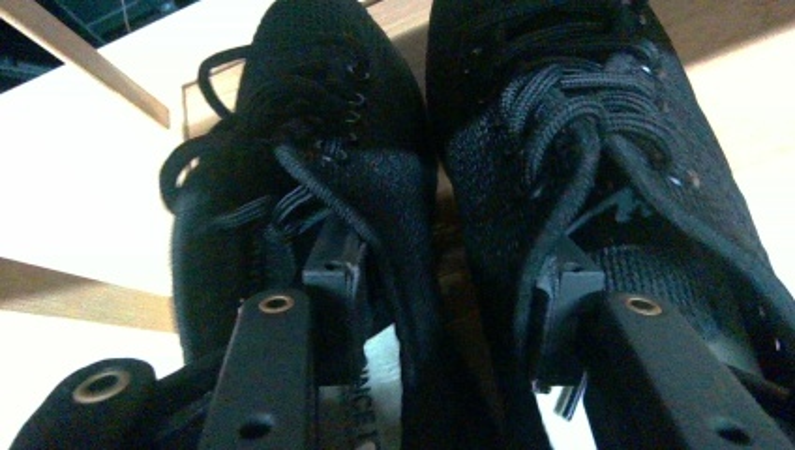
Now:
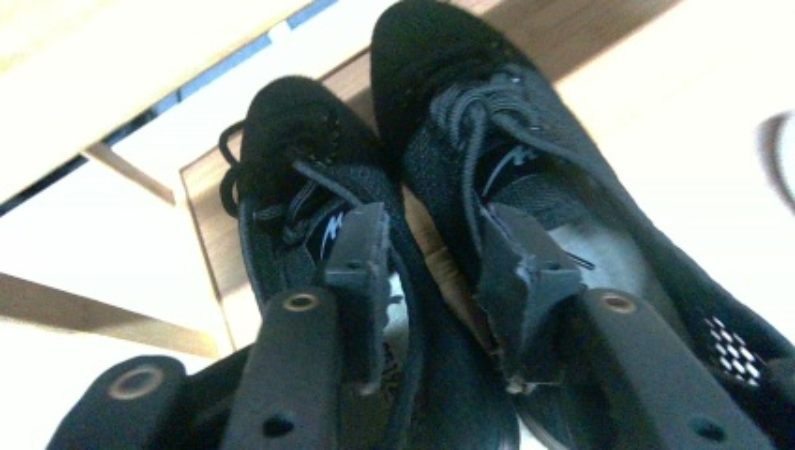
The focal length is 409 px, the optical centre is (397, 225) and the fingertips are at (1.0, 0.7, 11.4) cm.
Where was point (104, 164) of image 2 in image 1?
[79, 68]
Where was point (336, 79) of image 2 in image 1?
[388, 6]
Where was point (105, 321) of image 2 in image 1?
[19, 290]
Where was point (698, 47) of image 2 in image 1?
out of view
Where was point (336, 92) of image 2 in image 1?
[382, 25]
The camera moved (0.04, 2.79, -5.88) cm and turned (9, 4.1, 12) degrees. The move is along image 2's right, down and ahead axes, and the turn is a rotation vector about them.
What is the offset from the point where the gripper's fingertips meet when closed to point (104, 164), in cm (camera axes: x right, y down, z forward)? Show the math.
In image 1: (79, 68)
Lens distortion: small
With the camera's turn undone = (79, 68) rotated by (-9, -4.1, -12) degrees = (21, 203)
Shift in x = 21 − 104 = -83 px
Pixels from centre = 21 − 397 = -376 px
Depth = (focal length × move right − pixels from centre × move ahead) / shift = (409 × 0.04 − (-376) × (-5.88)) / (-83) = (16.36 − 2210.88) / (-83) = -2194.52 / (-83) = 26.4 cm
Right of the camera ≈ -19.2 cm
Down from the camera ≈ -4.0 cm
Offset = (right, down, depth) − fingertips = (-19.2, -4.0, 26.4) − (1.0, 0.7, 11.4) = (-20.2, -4.7, 15.0) cm
Between the fingers? no
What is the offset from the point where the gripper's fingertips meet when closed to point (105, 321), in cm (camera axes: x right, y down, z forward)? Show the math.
In image 1: (19, 290)
Lens distortion: small
With the camera's turn undone = (19, 290) rotated by (-9, -4.1, -12) degrees = (-31, 458)
Shift in y = 458 − 321 = 137 px
Pixels from centre = 458 − 225 = 233 px
Depth = (focal length × move down − pixels from centre × move ahead) / shift = (409 × 2.79 − 233 × (-5.88)) / 137 = (1141.11 − (-1370.04)) / 137 = 2511.15 / 137 = 18.3 cm
Right of the camera ≈ -13.2 cm
Down from the camera ≈ 4.4 cm
Offset = (right, down, depth) − fingertips = (-13.2, 4.4, 18.3) − (1.0, 0.7, 11.4) = (-14.2, 3.7, 6.9) cm
Between the fingers? no
